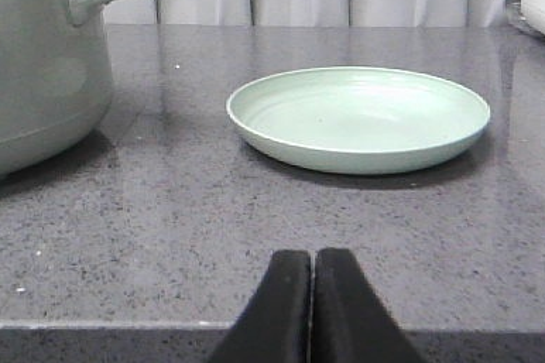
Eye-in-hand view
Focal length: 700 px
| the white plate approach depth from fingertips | 42.9 centimeters |
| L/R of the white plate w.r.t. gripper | Right |
